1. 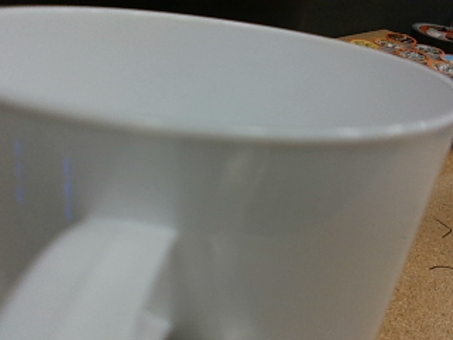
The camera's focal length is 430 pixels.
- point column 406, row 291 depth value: 319 mm.
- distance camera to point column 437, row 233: 380 mm.
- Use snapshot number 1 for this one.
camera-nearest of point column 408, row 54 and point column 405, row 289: Point column 405, row 289.
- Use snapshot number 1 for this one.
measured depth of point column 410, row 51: 655 mm.
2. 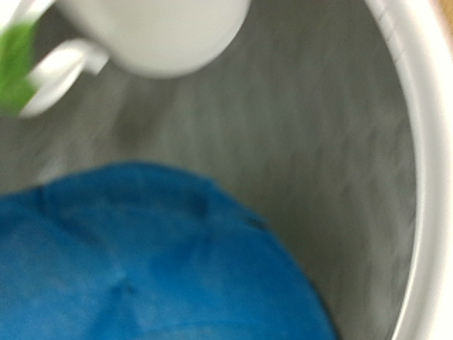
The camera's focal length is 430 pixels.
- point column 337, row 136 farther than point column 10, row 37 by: 61 mm.
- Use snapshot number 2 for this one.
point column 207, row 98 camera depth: 166 mm.
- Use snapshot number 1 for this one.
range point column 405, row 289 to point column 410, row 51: 449 mm.
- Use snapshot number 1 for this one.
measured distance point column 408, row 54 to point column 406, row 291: 436 mm.
